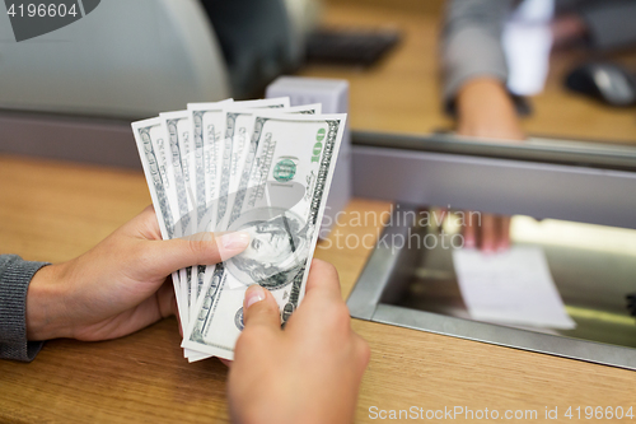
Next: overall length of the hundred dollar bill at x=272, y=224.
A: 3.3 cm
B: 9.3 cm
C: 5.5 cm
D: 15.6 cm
D: 15.6 cm
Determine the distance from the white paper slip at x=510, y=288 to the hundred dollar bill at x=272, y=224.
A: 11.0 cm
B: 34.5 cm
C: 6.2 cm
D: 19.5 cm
D: 19.5 cm
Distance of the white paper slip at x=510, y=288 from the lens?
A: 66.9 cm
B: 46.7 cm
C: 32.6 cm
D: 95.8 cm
B: 46.7 cm
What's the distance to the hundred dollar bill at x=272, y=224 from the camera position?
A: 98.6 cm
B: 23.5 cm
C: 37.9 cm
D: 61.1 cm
C: 37.9 cm
